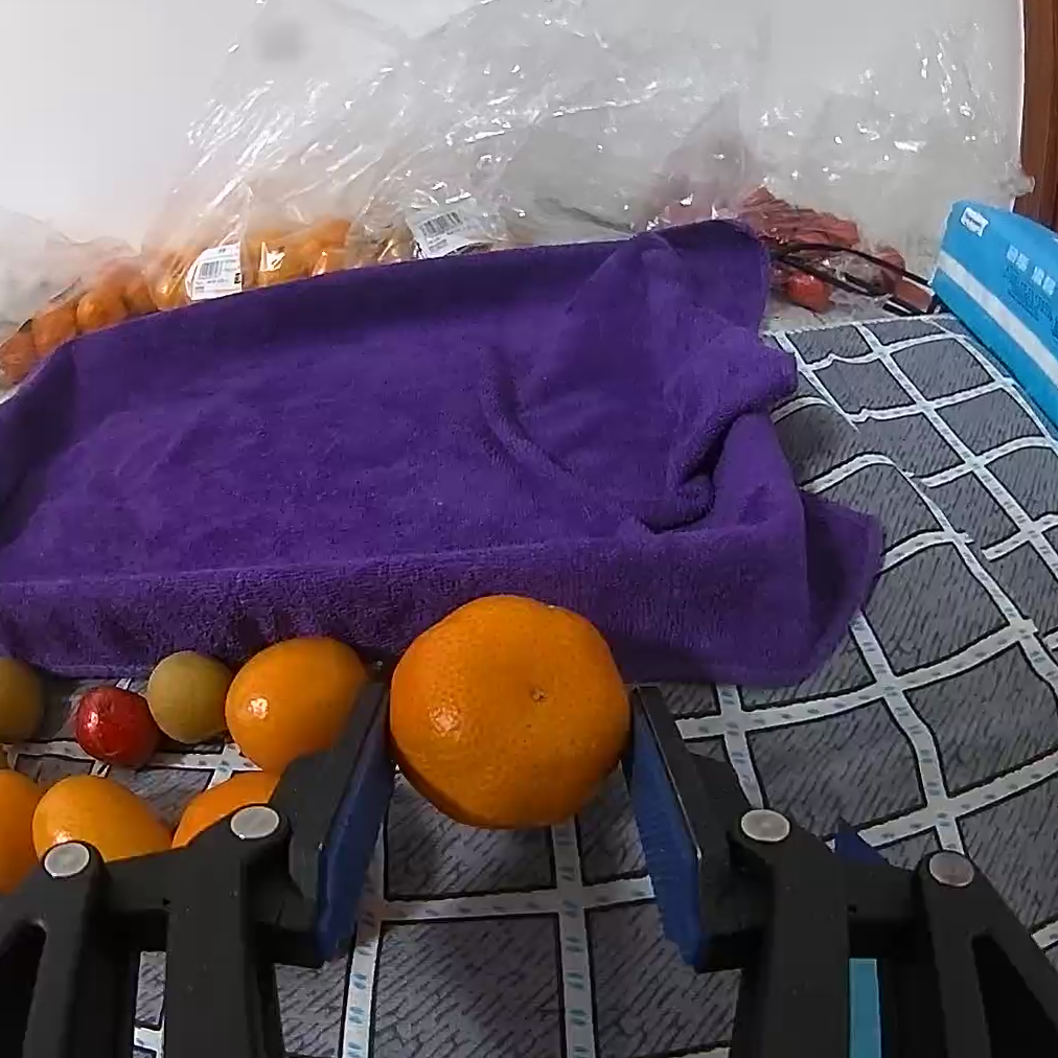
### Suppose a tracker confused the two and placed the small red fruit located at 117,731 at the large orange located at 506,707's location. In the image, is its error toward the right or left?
Right.

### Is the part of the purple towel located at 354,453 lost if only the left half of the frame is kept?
No.

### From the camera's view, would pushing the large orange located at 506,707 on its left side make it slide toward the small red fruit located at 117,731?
No.

